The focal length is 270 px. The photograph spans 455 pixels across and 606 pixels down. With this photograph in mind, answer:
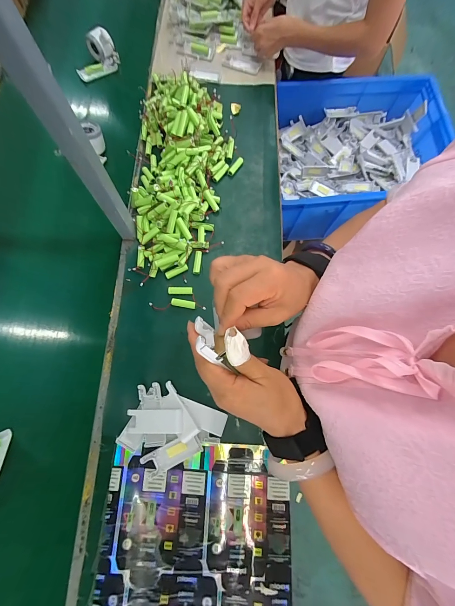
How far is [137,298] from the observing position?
55.7cm

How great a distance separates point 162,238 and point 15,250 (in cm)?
35.7

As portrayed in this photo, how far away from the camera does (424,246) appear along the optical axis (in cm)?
20.4

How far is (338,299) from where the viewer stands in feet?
0.82

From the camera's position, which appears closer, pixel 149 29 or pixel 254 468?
pixel 254 468

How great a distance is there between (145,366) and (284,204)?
51.2 cm

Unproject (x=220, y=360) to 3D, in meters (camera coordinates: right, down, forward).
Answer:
(-0.007, 0.054, 0.251)

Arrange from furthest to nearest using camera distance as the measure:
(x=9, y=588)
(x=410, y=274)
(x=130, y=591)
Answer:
(x=9, y=588), (x=130, y=591), (x=410, y=274)

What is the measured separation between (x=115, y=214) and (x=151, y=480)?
1.602 feet

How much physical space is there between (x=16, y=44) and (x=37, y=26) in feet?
3.61

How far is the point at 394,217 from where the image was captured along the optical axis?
0.21 meters

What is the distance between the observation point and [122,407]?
1.612ft

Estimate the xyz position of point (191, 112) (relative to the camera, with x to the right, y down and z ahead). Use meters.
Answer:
(-0.080, -0.422, 0.595)

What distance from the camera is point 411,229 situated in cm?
20.9

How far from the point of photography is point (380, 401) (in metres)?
0.21

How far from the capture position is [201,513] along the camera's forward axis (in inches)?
18.02

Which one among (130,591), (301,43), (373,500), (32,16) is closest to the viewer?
(373,500)

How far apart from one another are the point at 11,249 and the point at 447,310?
0.79 metres

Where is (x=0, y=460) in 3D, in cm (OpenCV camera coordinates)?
(-38.3, 26.7, 45.5)

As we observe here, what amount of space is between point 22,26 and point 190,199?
34.6 centimetres

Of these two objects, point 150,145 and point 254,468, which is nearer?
point 254,468

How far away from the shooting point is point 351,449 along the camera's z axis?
20.0 centimetres
